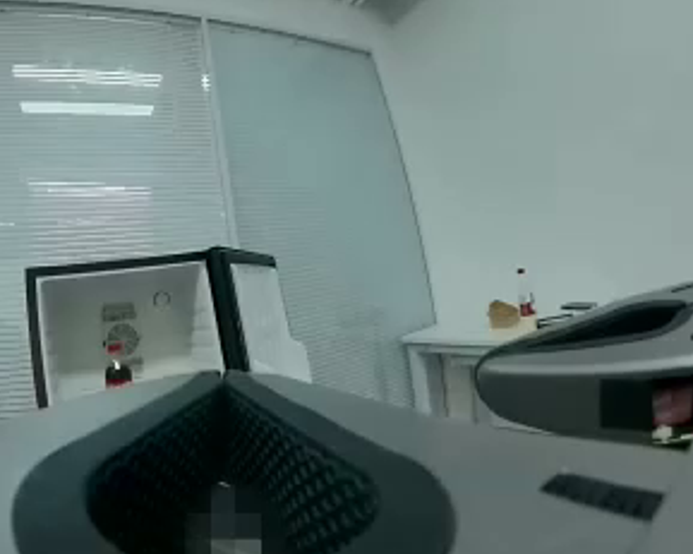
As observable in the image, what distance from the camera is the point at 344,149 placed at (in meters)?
1.744

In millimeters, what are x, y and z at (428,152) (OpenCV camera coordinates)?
(479, -672, 2029)

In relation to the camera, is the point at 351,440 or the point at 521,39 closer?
the point at 351,440

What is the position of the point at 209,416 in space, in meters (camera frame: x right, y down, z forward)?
(-0.038, 0.043, 0.104)

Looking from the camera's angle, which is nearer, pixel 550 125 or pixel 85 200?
pixel 85 200

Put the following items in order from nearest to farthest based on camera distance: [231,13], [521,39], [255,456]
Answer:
[255,456] → [231,13] → [521,39]

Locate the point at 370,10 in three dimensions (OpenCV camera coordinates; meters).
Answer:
(0.274, -1.706, 2.061)

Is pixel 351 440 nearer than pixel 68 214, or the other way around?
pixel 351 440

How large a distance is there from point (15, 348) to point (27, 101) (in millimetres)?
885

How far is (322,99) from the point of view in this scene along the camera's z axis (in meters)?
1.702

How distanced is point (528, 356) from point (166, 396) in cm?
14.5

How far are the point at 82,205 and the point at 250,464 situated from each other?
1248 mm

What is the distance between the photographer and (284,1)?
1613mm

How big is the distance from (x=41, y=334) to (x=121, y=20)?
1.370 metres

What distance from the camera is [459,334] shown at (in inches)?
67.39

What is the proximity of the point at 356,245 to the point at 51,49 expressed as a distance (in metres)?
1.575

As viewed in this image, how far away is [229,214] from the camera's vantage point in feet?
4.340

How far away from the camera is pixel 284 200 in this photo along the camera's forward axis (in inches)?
58.94

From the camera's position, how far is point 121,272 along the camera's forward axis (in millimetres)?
661

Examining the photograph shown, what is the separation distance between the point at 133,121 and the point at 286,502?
1.416 m

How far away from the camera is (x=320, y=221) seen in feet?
5.259

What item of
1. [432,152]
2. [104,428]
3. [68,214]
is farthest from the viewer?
[432,152]

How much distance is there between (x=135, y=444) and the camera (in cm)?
7.0
